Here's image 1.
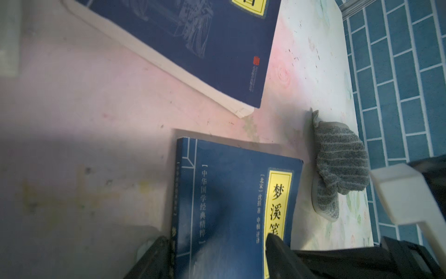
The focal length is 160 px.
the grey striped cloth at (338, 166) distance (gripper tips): 8.5 in
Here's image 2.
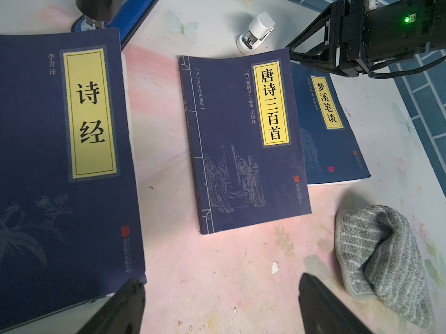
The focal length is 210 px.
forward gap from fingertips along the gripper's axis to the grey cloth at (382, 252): 4.8 in
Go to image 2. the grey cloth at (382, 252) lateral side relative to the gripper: right
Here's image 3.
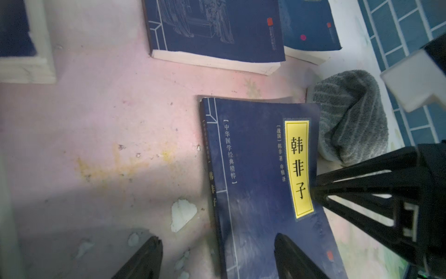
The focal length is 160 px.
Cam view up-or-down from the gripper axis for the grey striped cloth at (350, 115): up
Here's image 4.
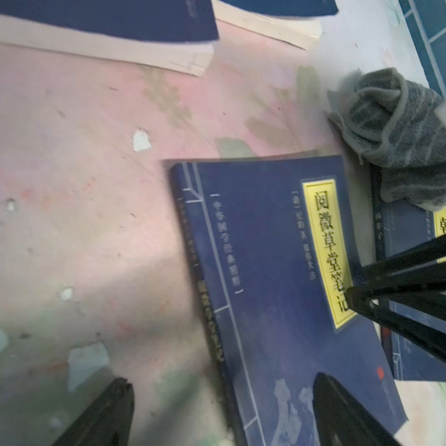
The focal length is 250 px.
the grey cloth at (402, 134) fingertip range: 8.8 in
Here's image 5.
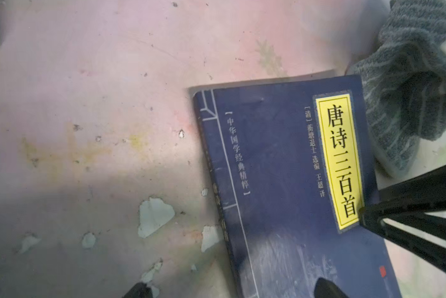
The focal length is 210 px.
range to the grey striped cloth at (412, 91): 7.3 in
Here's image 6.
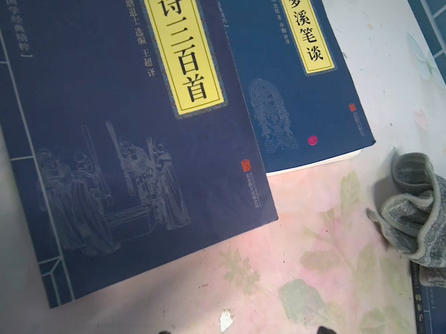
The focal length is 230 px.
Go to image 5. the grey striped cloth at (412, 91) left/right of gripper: right
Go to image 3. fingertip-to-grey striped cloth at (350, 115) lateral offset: 6.6 in to the right
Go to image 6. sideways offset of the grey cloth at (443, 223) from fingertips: 7.2 in to the right
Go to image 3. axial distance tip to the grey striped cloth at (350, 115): 5.2 in
